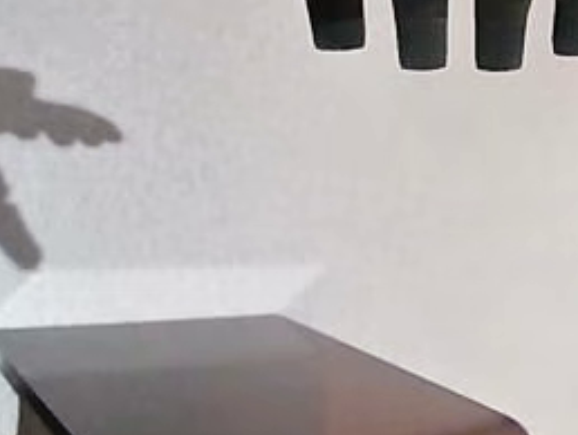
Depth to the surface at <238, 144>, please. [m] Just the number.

0.795

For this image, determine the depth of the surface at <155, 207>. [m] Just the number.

0.752

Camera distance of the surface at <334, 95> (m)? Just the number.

0.854

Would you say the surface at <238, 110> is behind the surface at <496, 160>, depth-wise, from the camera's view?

No

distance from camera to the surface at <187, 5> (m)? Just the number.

0.774

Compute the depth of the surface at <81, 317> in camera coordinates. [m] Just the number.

0.717

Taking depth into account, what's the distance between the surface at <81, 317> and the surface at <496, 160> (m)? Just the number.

0.546

